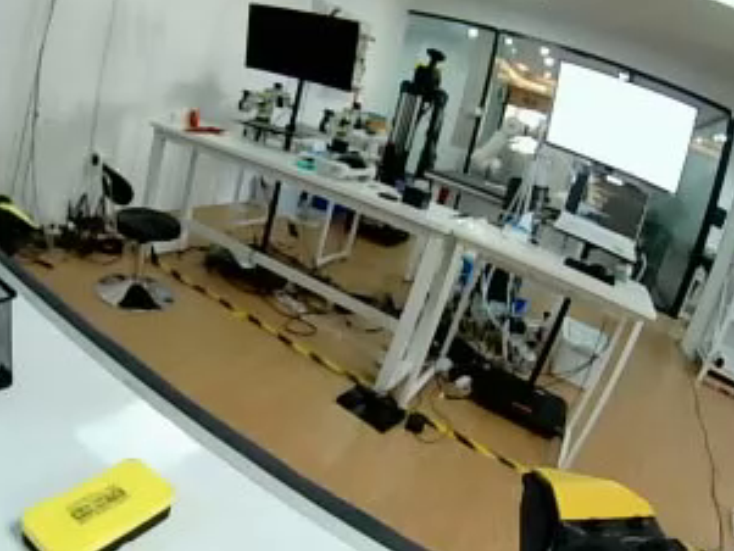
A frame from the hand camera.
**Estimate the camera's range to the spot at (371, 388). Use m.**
2.061 meters

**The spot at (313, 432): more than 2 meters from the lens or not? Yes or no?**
No

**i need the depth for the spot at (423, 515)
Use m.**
1.485 meters

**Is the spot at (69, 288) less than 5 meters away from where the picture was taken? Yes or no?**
Yes

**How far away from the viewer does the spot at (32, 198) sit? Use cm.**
233.0 centimeters

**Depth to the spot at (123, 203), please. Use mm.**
1855 millimeters

